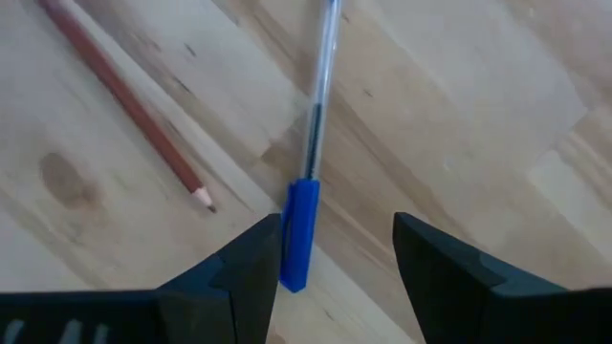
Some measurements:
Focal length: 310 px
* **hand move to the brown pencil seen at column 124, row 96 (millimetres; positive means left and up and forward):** 96, 39, 48
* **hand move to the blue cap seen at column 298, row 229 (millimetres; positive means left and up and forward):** 16, -15, 22
